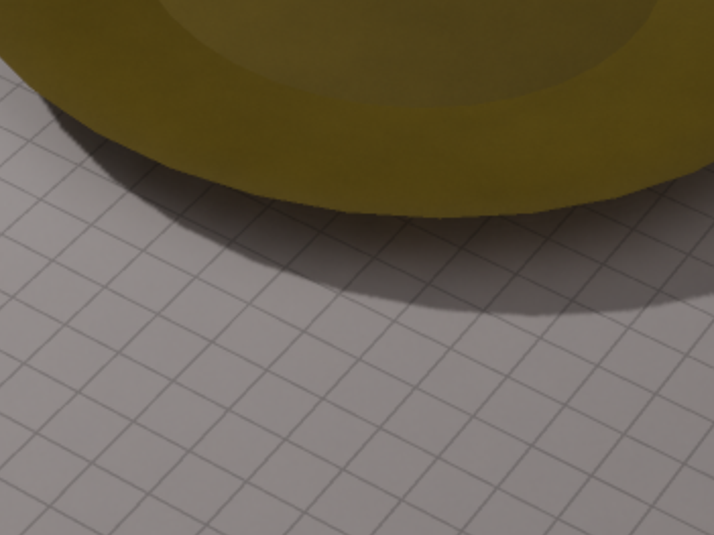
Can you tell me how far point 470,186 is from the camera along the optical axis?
0.660 metres

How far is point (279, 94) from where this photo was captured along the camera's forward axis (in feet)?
2.274

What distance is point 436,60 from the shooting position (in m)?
0.710

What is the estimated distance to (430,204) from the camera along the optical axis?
0.653 meters
